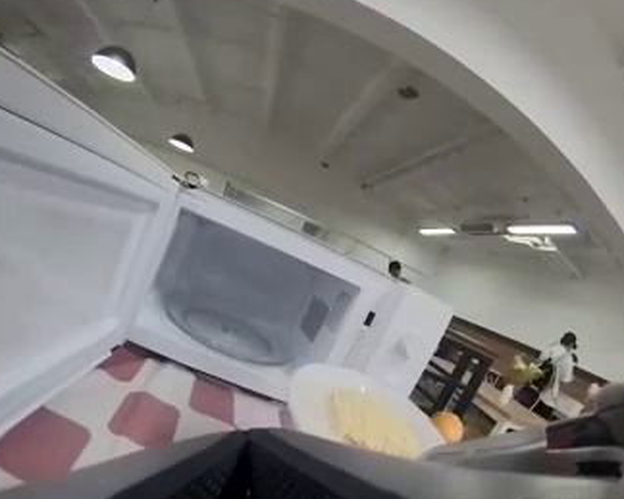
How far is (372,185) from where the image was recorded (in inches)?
184.80

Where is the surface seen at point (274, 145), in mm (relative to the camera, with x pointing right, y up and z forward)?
(-541, 1641, 4492)

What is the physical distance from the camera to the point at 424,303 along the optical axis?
40.1cm

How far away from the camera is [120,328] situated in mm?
298

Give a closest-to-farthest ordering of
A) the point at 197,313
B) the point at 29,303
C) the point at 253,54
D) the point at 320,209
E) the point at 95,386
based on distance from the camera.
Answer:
the point at 29,303 < the point at 95,386 < the point at 197,313 < the point at 253,54 < the point at 320,209

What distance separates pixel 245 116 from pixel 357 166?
5.792 feet

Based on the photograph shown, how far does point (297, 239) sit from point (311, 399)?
23.1 cm

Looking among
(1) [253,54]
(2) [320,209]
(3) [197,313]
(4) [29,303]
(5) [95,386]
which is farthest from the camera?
(2) [320,209]

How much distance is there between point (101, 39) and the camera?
8.822 feet

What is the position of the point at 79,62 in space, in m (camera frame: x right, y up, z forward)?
(-3.157, 2.927, 3.068)

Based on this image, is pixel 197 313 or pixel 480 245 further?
pixel 480 245

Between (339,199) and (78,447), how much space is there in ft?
15.751

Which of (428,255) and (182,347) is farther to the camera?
(428,255)

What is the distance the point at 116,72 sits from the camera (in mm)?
2237

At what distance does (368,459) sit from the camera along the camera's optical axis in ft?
0.247

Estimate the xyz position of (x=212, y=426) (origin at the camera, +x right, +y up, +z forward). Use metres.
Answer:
(-0.106, -0.204, 0.281)

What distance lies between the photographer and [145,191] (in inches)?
9.69

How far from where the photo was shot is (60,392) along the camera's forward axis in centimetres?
19.3

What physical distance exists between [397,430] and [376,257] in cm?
495.7

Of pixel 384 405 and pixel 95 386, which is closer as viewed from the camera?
pixel 384 405

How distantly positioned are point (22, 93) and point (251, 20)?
305.1cm

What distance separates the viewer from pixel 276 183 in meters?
4.555

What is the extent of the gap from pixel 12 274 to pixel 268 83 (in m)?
3.651
